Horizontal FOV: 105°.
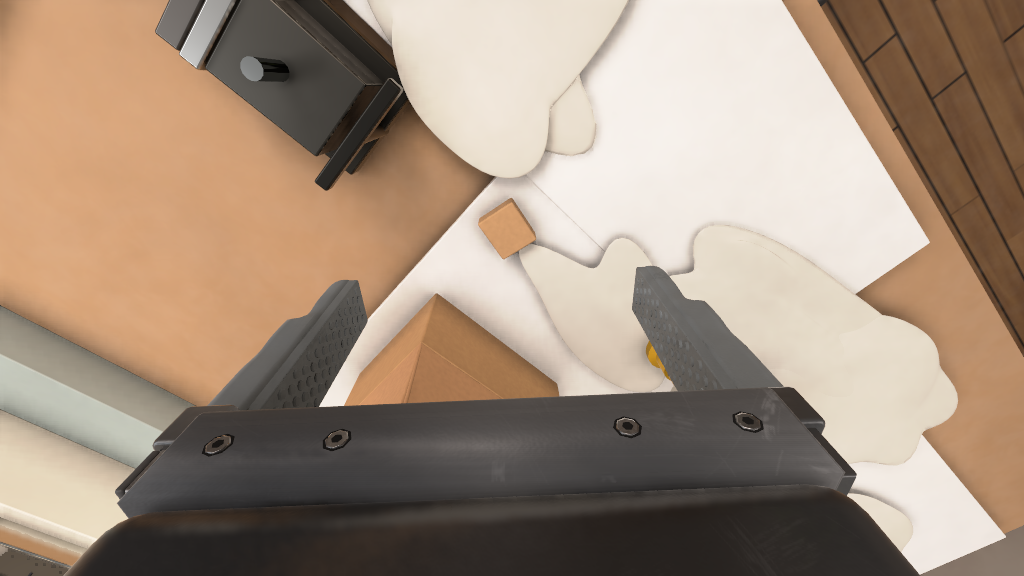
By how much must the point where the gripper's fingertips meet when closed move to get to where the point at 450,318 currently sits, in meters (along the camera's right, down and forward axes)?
(-0.058, 0.029, 0.251)

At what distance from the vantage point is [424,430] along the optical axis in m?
0.070

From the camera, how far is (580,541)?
0.169ft

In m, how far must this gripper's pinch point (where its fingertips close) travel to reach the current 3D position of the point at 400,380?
0.196

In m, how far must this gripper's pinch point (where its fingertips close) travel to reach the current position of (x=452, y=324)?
0.254

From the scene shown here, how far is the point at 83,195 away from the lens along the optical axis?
393 mm

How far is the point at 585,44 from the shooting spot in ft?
1.054

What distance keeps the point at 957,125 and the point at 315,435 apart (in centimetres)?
170.9

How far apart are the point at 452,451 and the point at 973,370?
767 mm

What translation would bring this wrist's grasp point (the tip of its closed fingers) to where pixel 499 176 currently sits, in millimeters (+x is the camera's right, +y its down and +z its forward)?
(-6, -105, 203)

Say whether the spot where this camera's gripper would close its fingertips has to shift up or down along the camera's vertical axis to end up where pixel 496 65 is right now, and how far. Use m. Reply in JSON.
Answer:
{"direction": "up", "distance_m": 0.184}

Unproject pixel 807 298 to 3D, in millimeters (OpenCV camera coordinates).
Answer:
(323, 11, 436)

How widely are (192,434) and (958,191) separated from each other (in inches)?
71.45

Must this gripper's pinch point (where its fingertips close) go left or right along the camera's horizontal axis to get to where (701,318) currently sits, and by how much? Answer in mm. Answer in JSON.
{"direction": "right", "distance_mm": 63}

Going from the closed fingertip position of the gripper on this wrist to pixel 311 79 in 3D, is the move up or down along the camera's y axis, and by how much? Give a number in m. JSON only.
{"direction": "up", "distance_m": 0.153}

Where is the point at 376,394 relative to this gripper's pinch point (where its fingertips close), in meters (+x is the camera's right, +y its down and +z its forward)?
(-0.115, 0.092, 0.190)

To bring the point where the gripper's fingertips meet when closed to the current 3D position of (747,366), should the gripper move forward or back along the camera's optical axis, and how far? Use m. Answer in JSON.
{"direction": "back", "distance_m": 0.063}

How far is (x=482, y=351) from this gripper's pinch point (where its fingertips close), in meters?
0.260

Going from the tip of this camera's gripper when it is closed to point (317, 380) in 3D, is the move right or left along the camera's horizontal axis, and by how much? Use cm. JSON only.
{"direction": "left", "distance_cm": 5.4}

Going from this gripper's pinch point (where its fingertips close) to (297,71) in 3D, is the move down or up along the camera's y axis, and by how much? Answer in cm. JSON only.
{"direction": "up", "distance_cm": 15.7}
